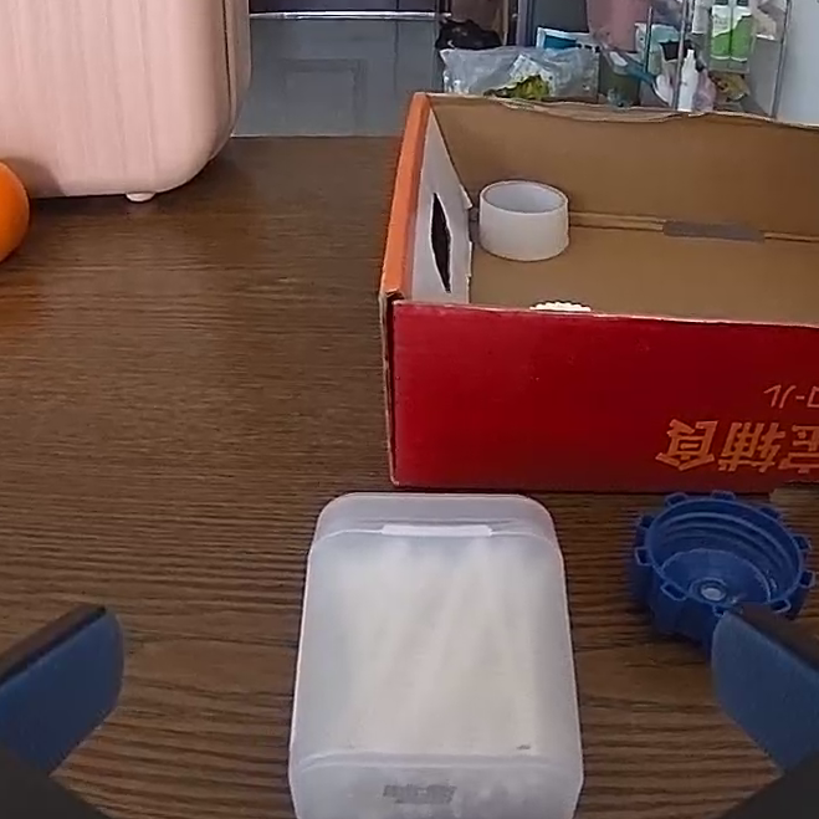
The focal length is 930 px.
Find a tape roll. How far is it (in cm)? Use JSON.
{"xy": [522, 219], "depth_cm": 44.4}
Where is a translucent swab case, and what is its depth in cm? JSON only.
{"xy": [435, 676], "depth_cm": 19.9}
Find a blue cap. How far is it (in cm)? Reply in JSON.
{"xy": [725, 564], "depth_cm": 26.8}
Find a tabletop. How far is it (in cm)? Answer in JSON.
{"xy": [128, 403], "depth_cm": 35.2}
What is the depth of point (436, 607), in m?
0.21
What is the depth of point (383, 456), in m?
0.33
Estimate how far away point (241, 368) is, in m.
0.37
